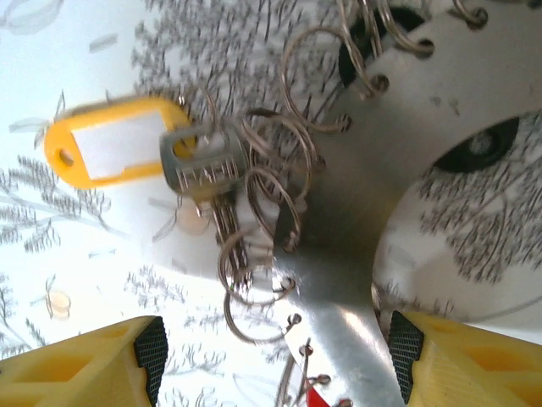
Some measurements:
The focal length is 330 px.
Q: To make the small grey metal key seen at <203, 170> bump the yellow plastic tag seen at <110, 148> by a sideways shove, should the shove go rightward or leftward, as the camera sees it?
A: Leftward
Q: In a per-half count of items, which half's total, right or left, does the yellow plastic tag seen at <110, 148> add to?
A: Left
